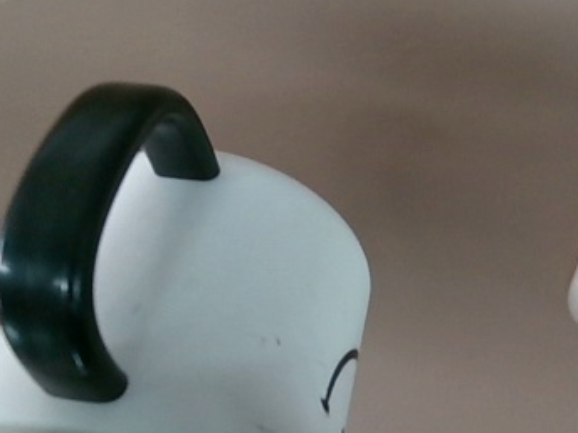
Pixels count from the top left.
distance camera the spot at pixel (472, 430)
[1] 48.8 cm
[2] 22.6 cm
1
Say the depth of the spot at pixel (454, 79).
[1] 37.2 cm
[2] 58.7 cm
1
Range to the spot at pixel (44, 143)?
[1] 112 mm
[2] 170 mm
1
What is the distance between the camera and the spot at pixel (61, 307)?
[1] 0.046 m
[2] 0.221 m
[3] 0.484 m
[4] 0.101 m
4
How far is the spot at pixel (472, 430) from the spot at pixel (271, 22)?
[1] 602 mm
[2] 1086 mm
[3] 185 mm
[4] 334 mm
4
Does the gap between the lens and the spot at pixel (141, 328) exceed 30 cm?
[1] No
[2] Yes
1
